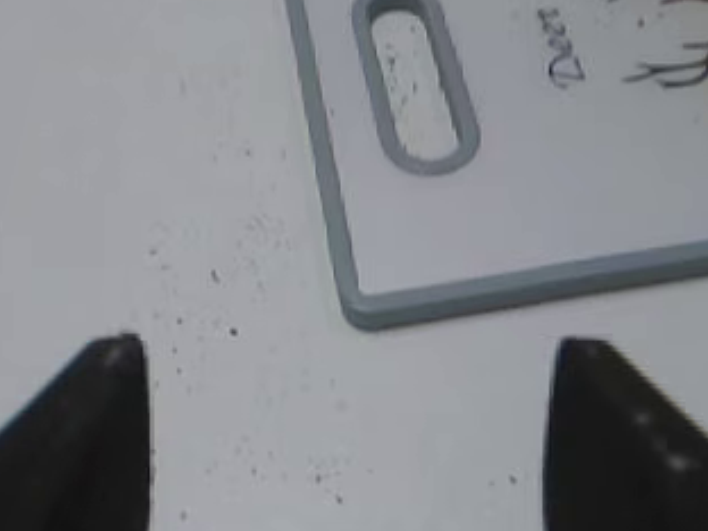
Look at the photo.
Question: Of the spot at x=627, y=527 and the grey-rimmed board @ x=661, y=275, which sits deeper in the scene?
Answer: The grey-rimmed board @ x=661, y=275, by depth.

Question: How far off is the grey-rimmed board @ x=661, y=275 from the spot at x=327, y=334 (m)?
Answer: Somewhere around 0.122 meters.

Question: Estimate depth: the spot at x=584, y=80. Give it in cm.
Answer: Estimated at 45.7 centimeters.

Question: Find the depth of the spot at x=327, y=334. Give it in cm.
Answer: Around 40.5 centimeters.

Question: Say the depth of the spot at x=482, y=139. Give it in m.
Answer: 0.444 meters.

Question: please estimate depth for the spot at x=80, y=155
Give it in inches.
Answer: It's 18.0 inches away.

